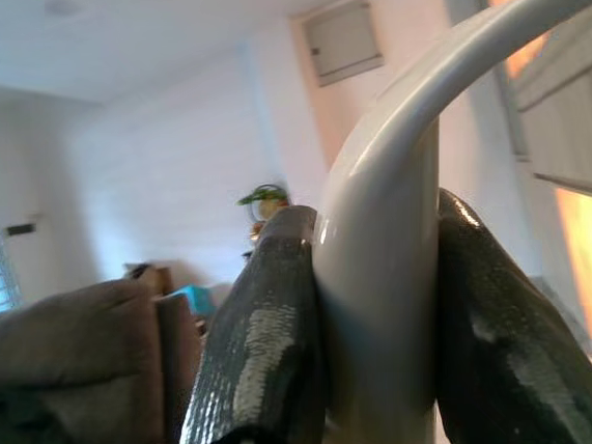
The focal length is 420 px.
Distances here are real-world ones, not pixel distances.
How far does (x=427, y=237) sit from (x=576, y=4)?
2.48 inches

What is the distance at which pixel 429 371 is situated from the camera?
0.221ft

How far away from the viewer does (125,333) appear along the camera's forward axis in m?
0.940

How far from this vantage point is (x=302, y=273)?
0.066m

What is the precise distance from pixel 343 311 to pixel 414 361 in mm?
14

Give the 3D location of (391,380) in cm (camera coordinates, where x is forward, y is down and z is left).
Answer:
(6.8, 2.6, -1.6)

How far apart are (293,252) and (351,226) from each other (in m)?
0.012

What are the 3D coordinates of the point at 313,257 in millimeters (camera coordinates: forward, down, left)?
(69, 6, -3)

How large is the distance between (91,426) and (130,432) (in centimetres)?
7.9

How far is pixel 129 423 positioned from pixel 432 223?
102.1 cm

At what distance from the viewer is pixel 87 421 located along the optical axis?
2.971ft

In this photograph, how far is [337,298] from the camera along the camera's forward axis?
66 millimetres

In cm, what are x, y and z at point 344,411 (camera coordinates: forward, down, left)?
(7.0, 3.2, -0.8)

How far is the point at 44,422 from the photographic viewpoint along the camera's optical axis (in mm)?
886

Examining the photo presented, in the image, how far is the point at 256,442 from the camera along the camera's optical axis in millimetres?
84

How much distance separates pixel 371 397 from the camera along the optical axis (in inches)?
2.73

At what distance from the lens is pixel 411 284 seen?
0.063 metres
